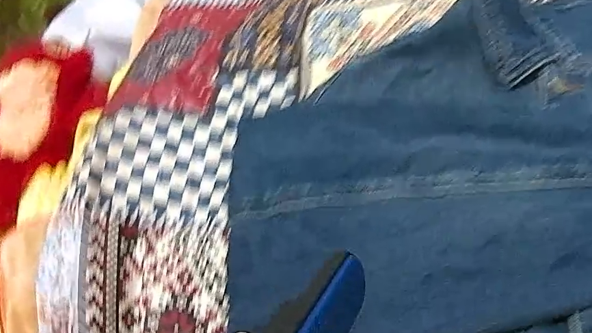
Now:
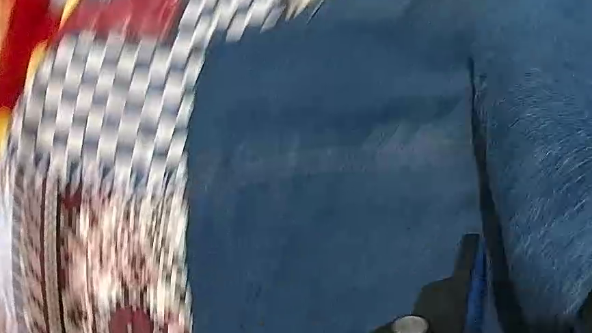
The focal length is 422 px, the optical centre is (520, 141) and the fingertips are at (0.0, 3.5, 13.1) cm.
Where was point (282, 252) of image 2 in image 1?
[297, 266]
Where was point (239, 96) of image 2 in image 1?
[266, 159]
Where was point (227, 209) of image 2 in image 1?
[256, 237]
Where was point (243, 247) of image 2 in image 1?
[268, 264]
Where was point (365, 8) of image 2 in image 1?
[353, 95]
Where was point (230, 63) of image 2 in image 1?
[257, 134]
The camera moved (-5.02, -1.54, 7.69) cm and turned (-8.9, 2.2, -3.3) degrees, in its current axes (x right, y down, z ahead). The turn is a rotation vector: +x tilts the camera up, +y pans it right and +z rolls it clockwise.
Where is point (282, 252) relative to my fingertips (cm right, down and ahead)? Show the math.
Match in image 1: (297, 266)
Lens distortion: too large to triangulate
Estimated depth ~ 14.4 cm
Right of the camera ~ -9.5 cm
Down from the camera ~ 4.4 cm
From the fingertips = (right, down, depth) - fingertips = (-9.5, 4.4, 14.4) - (0.0, 3.5, 13.1) = (-9.5, 0.9, 1.3) cm
Between the fingers? no
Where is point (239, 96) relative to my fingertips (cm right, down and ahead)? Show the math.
Match in image 1: (266, 159)
Lens distortion: too large to triangulate
Estimated depth ~ 18.0 cm
Right of the camera ~ -14.4 cm
Down from the camera ~ -2.3 cm
From the fingertips = (right, down, depth) - fingertips = (-14.4, -2.3, 18.0) - (0.0, 3.5, 13.1) = (-14.4, -5.8, 4.9) cm
Between the fingers? no
